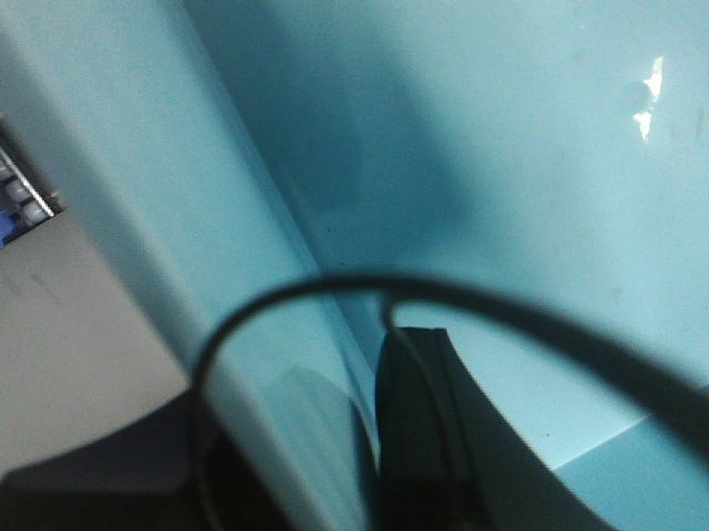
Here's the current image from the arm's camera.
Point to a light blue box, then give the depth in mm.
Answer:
<497, 166>, 158 millimetres
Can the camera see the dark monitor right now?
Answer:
no
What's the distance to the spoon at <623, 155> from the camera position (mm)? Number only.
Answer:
not visible
